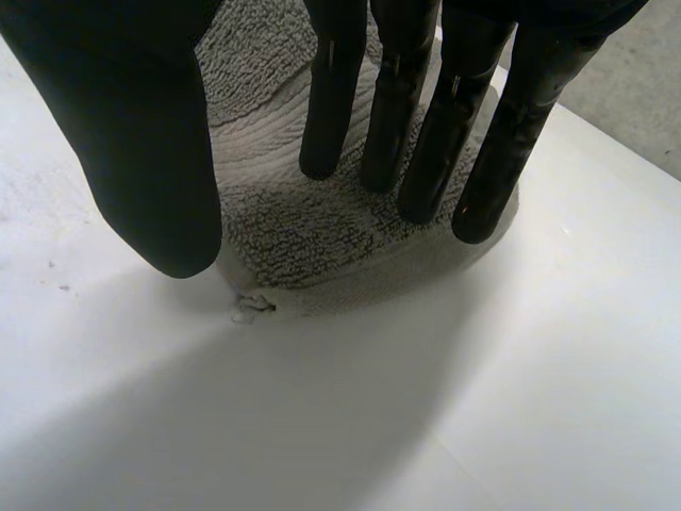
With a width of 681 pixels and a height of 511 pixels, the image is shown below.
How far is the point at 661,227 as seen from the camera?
0.408 metres

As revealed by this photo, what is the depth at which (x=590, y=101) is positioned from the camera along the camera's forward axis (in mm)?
518

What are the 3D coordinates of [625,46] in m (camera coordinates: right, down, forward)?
(0.334, -0.239, 0.481)

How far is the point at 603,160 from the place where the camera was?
46.4 centimetres

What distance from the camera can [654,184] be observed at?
0.462 meters

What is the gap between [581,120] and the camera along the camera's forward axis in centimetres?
51.8

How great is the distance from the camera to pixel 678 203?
0.450m

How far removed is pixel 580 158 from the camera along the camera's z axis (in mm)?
451

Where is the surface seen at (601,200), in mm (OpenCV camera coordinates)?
(260, -50, 409)

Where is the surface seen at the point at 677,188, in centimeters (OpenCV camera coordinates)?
(38.7, -7.2, 47.1)

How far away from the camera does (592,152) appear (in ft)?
1.532

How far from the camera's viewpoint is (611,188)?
1.408ft
